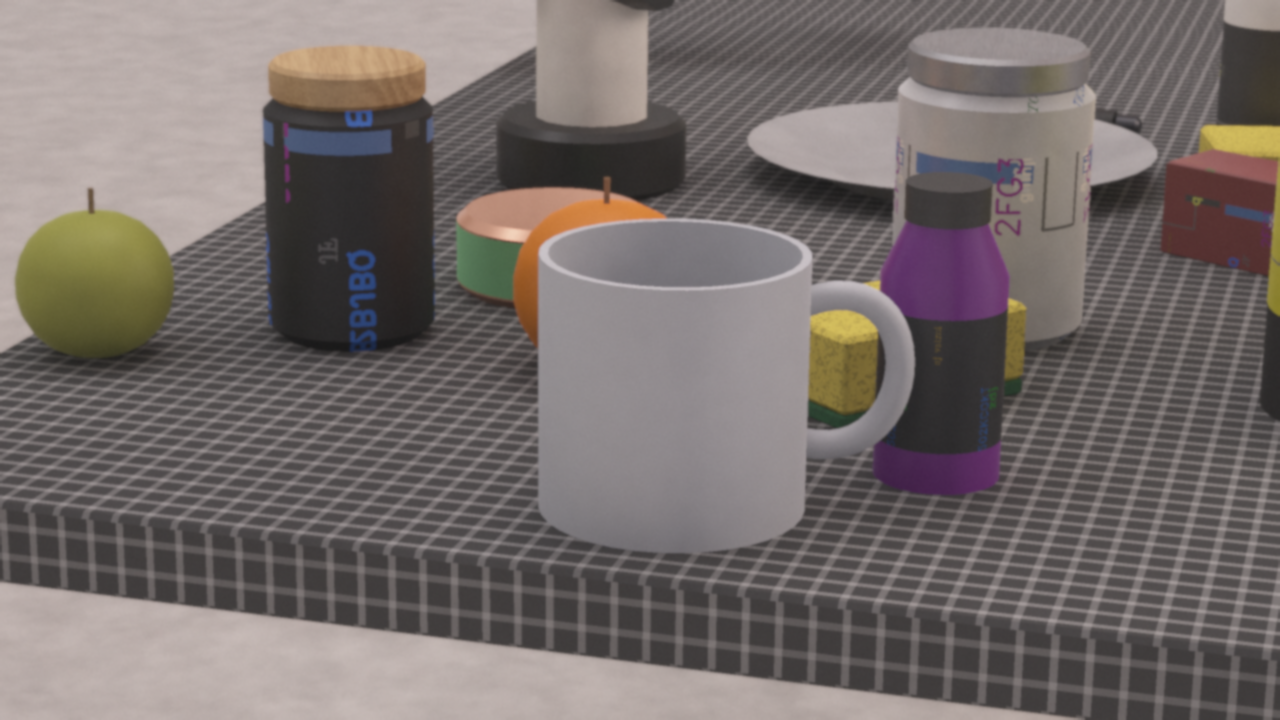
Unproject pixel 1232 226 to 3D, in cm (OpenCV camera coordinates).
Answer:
(26.8, -6.0, 125.1)

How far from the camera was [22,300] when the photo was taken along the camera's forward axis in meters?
1.087

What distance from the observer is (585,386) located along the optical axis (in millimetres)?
903

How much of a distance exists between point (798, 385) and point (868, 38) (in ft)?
2.938

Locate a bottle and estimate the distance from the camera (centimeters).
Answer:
(948, 338), 94.8 centimeters

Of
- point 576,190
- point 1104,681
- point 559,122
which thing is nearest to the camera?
point 1104,681

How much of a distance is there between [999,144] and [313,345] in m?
0.286

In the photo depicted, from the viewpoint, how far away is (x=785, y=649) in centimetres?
87.9

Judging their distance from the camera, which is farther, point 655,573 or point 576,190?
point 576,190

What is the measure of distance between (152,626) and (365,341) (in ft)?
5.096

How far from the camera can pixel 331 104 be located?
1.084 m

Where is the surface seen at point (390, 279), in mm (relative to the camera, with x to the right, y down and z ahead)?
(-100, -32, 1108)

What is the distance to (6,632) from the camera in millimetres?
2585

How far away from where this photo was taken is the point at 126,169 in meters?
4.357

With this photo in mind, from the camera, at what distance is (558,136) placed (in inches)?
53.07

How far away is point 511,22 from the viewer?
561.4 centimetres

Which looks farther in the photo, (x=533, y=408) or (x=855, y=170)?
(x=855, y=170)

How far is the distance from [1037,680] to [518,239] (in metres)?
0.385
